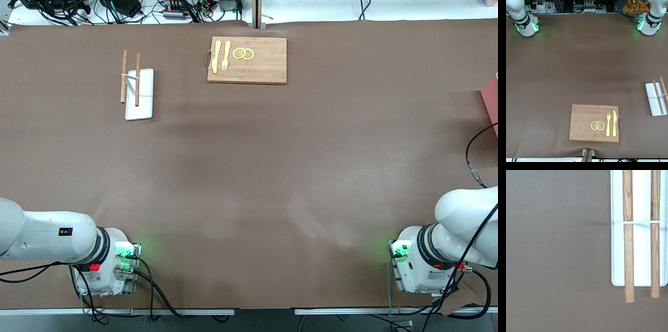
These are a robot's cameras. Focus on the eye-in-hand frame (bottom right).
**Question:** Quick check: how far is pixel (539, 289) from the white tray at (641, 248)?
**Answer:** around 8.4 inches

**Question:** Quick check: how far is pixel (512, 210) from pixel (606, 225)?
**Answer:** around 7.0 inches

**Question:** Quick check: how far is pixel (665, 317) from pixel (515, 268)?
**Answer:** around 12.0 inches

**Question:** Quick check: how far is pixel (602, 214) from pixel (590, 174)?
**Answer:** around 2.9 inches

